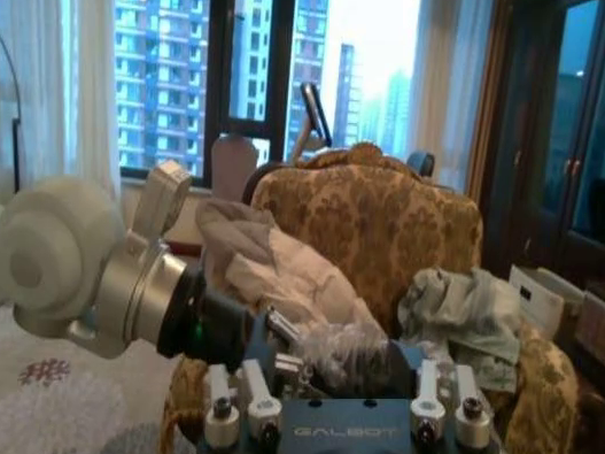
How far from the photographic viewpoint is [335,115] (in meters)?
3.52

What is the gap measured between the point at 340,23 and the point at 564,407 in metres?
2.97

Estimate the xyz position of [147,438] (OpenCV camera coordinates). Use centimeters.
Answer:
(-64.7, 66.2, 156.2)

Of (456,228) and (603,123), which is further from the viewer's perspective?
(603,123)

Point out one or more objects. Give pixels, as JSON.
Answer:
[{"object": "wrapper", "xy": [346, 352]}]

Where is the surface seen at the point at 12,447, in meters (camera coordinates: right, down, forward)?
(-1.103, 0.629, 1.435)

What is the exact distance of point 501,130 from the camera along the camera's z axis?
310.9 cm

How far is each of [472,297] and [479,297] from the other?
2.2 centimetres

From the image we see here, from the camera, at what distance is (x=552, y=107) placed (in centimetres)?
253.2

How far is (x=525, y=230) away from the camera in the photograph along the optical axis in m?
2.71

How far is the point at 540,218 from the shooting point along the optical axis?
8.412ft

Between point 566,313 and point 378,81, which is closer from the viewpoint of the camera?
point 566,313

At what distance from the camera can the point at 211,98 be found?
346.0cm

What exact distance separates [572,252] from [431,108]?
1.61 m

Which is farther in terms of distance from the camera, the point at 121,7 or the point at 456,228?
the point at 121,7

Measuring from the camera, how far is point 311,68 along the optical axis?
3.44m

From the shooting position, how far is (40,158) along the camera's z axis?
3.28 meters

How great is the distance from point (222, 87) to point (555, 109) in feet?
8.76
